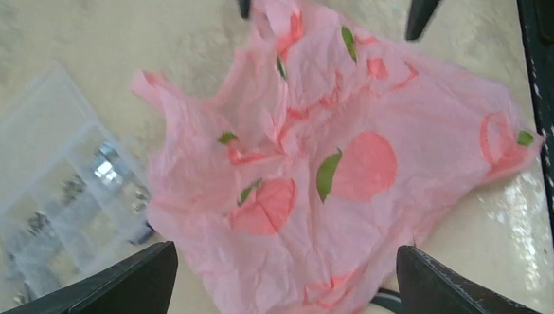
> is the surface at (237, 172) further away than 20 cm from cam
yes
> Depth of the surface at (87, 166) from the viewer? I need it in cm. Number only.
47.6
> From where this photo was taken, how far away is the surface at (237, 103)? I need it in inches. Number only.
17.2
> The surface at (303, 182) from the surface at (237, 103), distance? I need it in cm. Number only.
14.5
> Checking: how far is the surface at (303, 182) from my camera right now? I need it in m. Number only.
0.330
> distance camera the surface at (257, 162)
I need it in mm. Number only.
367
